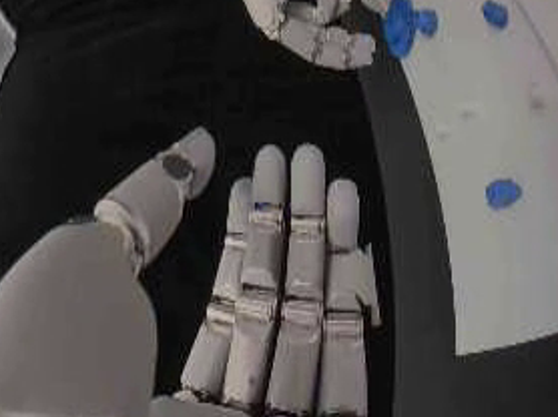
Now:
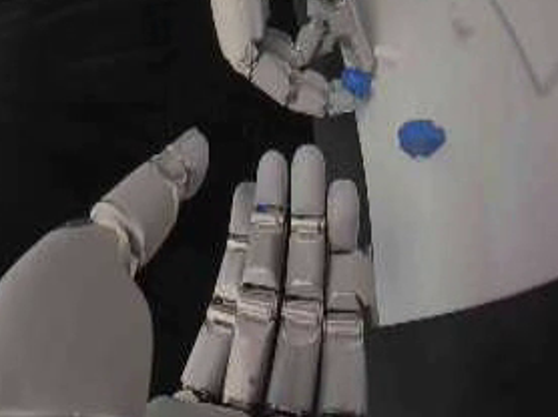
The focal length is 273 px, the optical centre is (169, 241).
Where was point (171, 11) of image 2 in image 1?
[208, 34]
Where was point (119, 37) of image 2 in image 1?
[158, 64]
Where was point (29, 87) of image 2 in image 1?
[70, 117]
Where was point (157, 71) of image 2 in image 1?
[199, 97]
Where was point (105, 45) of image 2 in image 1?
[144, 72]
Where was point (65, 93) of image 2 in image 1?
[107, 122]
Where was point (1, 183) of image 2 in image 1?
[46, 213]
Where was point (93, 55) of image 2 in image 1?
[133, 83]
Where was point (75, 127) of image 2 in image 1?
[119, 156]
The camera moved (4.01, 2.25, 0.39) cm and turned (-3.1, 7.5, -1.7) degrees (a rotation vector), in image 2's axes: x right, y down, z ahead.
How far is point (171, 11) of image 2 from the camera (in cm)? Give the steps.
Same point in image 1: (208, 34)
Lens distortion: too large to triangulate
Depth by eye ~ 91.1 cm
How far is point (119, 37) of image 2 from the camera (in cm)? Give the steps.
Same point in image 1: (158, 64)
Lens distortion: too large to triangulate
Depth by eye ~ 93.1 cm
